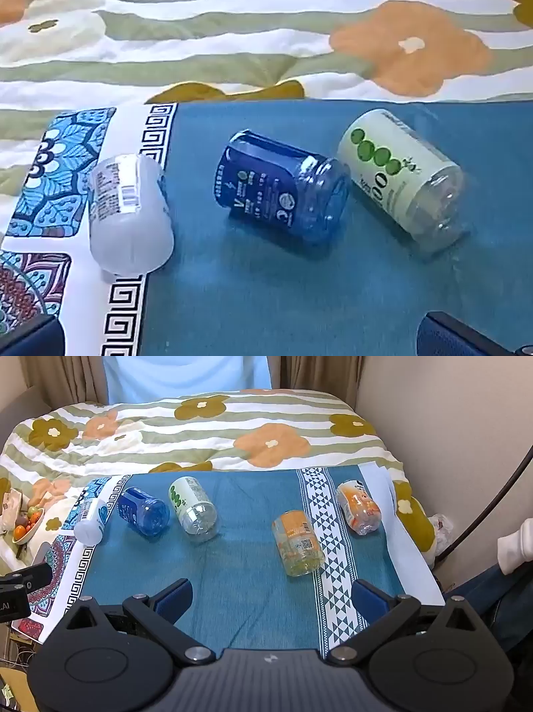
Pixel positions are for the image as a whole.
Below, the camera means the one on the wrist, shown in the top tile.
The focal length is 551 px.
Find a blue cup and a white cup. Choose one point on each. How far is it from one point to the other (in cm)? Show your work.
Blue cup: pixel (280, 187), depth ~ 38.7 cm
White cup: pixel (128, 215), depth ~ 37.4 cm
Gap in the image plane ~ 10.6 cm
Depth gap = 38.7 - 37.4 = 1.3 cm
Straight-line distance = sqrt(gap in the image plane**2 + depth gap**2) = sqrt(10.6**2 + 1.3**2) = 10.7 cm
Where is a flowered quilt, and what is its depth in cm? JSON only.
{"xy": [141, 28], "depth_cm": 100.6}
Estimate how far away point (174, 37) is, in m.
0.985
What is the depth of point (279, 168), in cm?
39.1
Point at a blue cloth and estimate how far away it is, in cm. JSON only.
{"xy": [252, 345], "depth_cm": 36.3}
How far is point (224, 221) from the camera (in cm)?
44.1
